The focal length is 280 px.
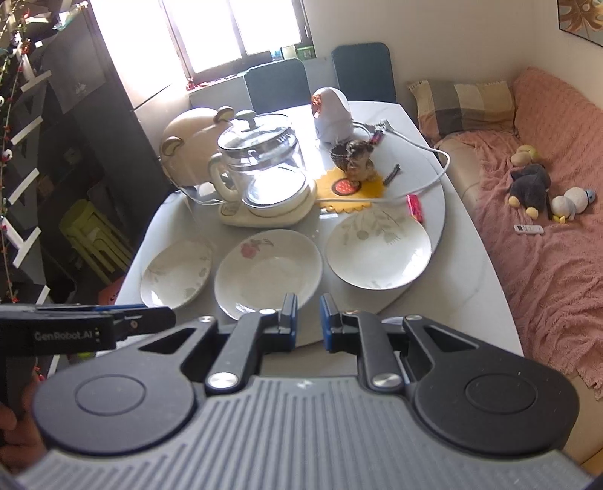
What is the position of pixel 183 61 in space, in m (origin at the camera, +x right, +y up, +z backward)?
(-0.840, 1.187, -1.528)

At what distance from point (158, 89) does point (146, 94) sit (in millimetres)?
115

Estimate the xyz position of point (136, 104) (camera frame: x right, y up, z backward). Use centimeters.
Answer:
(-90.1, 68.9, -118.1)

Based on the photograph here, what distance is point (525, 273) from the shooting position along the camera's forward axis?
734 millimetres

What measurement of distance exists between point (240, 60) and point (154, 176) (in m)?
0.93

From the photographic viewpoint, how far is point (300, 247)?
1.686ft

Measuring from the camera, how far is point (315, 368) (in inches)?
15.46

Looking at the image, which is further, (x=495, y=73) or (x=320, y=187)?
(x=495, y=73)

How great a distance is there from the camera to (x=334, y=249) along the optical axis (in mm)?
489

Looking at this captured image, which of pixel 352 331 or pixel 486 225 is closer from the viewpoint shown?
pixel 352 331

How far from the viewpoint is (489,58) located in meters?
1.23

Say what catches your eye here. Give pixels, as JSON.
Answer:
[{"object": "dark cabinet", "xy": [57, 151]}]

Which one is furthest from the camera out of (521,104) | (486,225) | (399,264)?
(521,104)

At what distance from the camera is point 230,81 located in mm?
1542

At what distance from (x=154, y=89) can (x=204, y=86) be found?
0.39m

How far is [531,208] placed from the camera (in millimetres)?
871

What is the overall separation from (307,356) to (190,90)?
1.86m

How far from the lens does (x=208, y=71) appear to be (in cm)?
161.4
